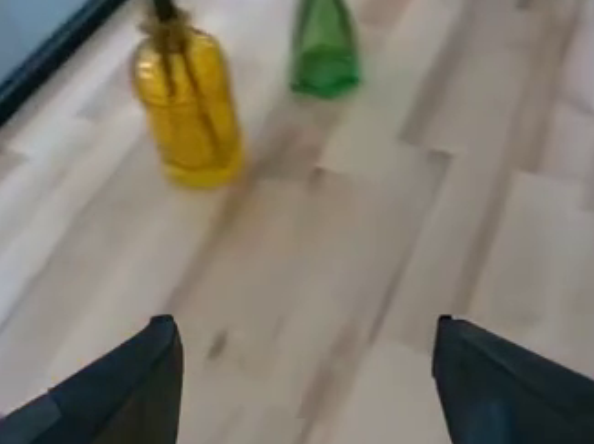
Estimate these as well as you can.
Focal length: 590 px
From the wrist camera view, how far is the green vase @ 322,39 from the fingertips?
15in
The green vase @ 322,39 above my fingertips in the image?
yes
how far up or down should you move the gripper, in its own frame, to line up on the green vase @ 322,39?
2in up
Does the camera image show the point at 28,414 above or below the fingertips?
below
